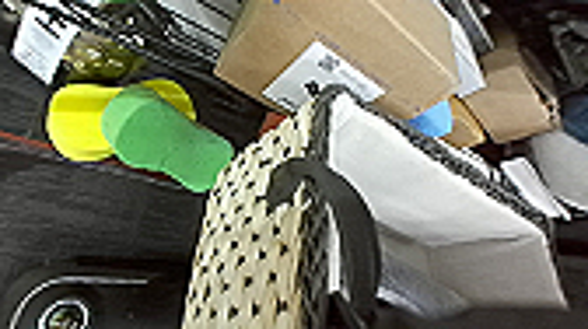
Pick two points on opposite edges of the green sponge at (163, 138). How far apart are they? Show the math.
Real span ≈ 10.0 cm
Endpoints: (145, 167), (180, 115)
Apparent span = √((180 − 145)² + (167 − 115)²) = 63 px
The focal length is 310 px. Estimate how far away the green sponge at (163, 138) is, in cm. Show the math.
Depth = focal length × real span / apparent span = 310 × 10.0 / 63 = 49.2 cm
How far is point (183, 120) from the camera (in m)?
0.505
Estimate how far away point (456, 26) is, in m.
0.434
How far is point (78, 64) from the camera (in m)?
0.477
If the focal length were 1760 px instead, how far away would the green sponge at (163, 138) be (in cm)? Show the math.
Depth = focal length × real span / apparent span = 1760 × 10.0 / 63 = 279.4 cm
